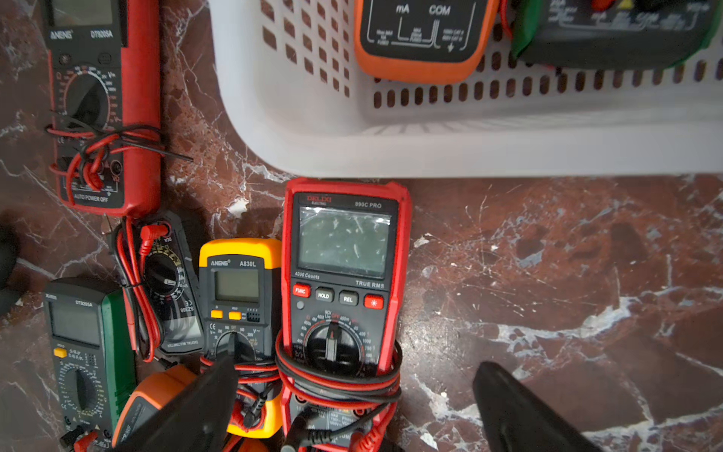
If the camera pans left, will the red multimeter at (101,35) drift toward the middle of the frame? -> yes
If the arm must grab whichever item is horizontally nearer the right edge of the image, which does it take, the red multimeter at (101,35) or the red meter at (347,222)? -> the red meter
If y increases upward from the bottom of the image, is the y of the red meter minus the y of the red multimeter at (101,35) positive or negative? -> negative
